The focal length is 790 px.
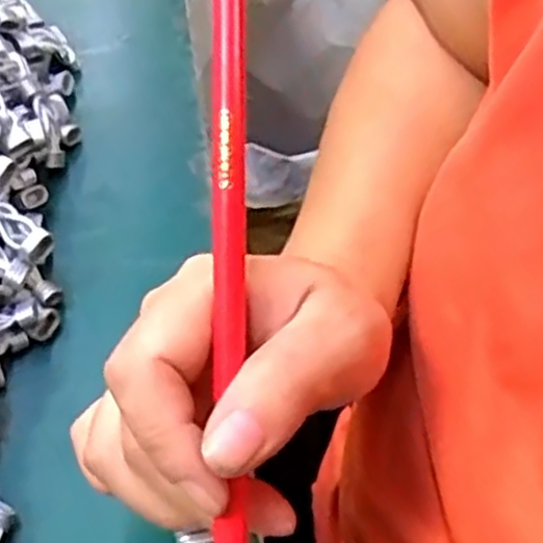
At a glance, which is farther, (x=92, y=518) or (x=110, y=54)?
(x=110, y=54)

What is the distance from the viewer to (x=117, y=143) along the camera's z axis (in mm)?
416

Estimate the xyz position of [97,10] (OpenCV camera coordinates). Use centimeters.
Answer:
(-10.4, -15.5, 47.3)

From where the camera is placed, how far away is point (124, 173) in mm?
406

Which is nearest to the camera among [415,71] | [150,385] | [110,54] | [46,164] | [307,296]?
[150,385]

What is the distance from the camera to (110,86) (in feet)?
1.446

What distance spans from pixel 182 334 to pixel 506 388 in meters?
0.105

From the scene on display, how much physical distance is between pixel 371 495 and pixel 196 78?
0.247 m

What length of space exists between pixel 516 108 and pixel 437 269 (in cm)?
6.0

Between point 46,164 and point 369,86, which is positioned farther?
point 46,164

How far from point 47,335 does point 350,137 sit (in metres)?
0.156

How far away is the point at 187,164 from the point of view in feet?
1.347

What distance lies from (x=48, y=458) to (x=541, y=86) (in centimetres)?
23.1

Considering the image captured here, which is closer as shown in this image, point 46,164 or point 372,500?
point 372,500

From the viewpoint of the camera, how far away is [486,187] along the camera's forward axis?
25.2 cm

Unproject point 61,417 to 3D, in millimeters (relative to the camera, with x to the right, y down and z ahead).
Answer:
(-90, 62, 332)

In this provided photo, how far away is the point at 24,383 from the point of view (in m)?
0.336

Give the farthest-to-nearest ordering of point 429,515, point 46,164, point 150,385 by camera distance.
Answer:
1. point 46,164
2. point 429,515
3. point 150,385

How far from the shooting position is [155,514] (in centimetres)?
22.2

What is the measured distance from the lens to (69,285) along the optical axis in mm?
362

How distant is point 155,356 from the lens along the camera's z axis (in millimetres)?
196

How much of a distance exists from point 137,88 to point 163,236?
102 millimetres

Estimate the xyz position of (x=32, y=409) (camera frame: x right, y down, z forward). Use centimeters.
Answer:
(-10.2, 5.9, 33.1)
